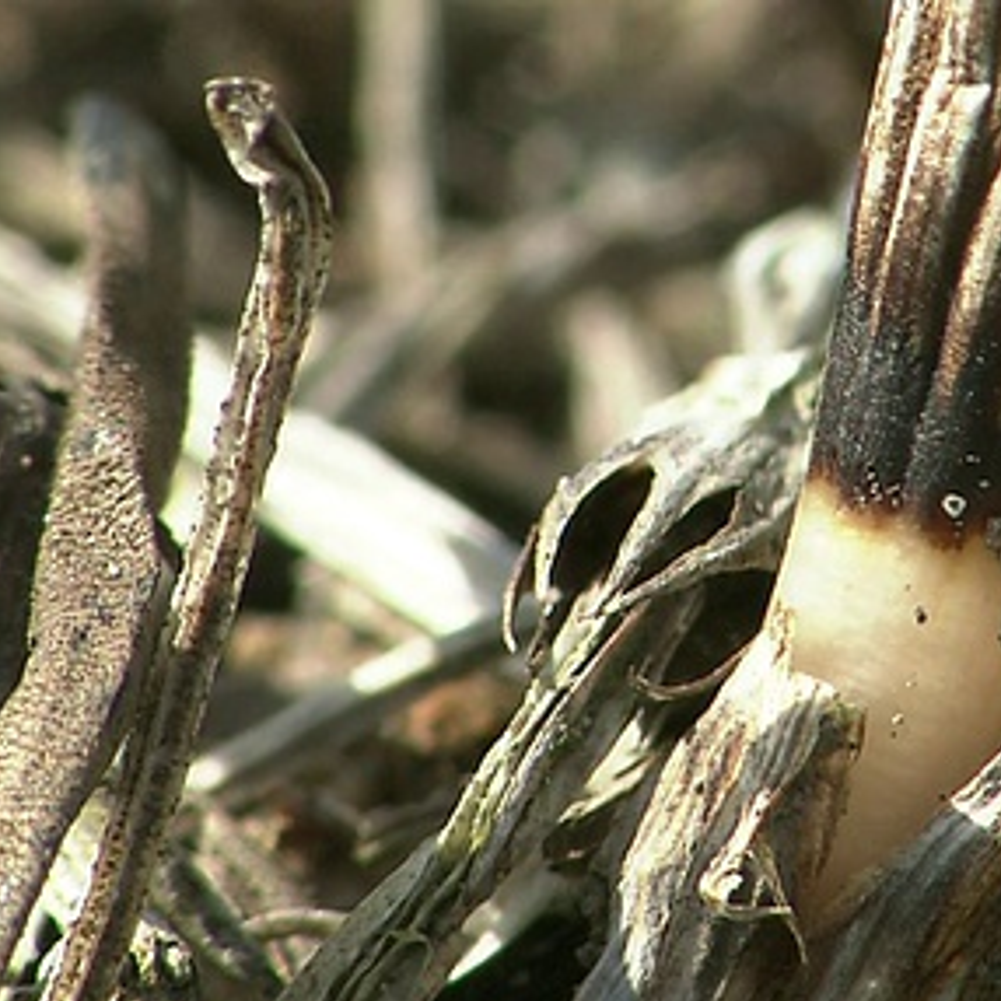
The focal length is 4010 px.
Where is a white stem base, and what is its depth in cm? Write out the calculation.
Pixel: (908, 663)
Edges: (831, 908), (943, 505)
Size in pixels = √((943 − 831)² + (908 − 505)²) = 418 px
Actual size ≈ 1.0 cm
Depth = focal length × actual size / size in pixels = 4010 × 1.0 / 418 = 9.6 cm
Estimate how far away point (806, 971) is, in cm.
9.7
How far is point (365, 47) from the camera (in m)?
0.182
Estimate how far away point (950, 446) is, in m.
0.097
